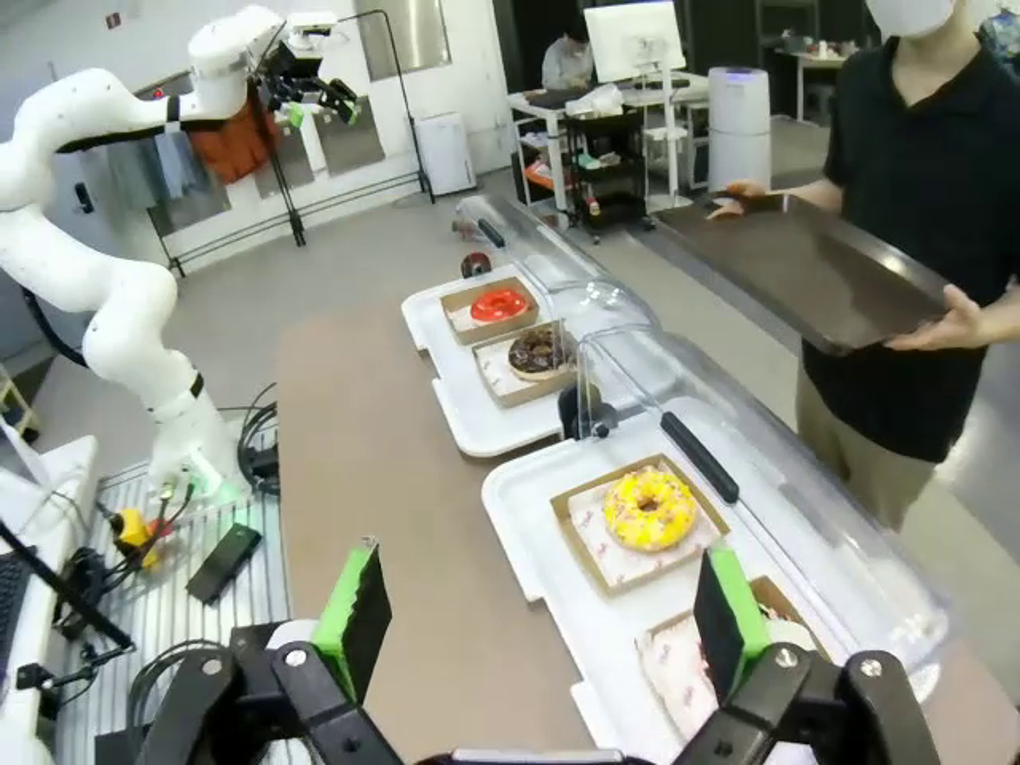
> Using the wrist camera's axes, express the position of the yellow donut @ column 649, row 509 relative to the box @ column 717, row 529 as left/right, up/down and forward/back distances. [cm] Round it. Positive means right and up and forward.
-6, 2, 4
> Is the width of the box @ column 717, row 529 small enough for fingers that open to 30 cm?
Yes.
